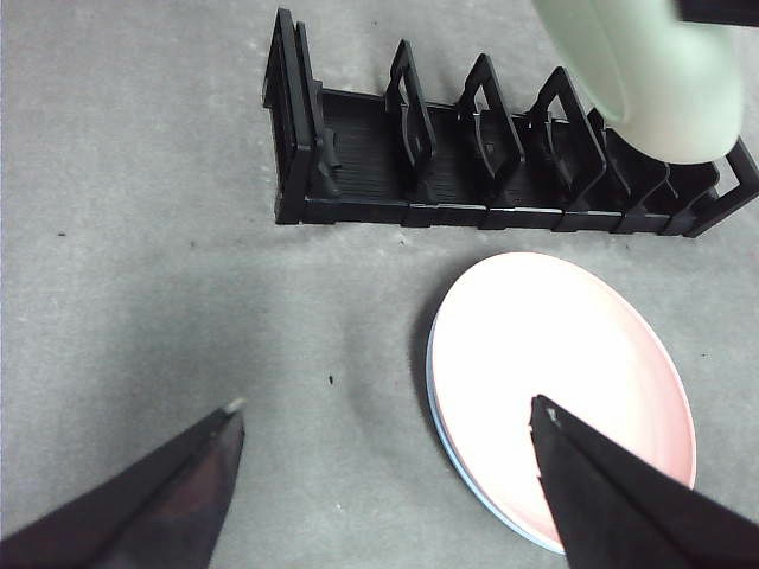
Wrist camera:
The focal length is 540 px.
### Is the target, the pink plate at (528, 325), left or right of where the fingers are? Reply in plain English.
My answer: right.

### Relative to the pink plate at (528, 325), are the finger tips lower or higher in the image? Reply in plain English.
The finger tips are lower in the image.

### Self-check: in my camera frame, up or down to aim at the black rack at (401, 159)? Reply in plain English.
Go up.

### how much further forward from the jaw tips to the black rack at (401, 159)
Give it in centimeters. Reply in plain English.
The black rack at (401, 159): 32 centimeters.

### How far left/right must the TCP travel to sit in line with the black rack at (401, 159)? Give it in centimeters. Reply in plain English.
Around 1 centimeter right.

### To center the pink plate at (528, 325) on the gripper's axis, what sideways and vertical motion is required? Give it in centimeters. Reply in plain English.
It's 10 centimeters right and 10 centimeters down in the gripper's frame.

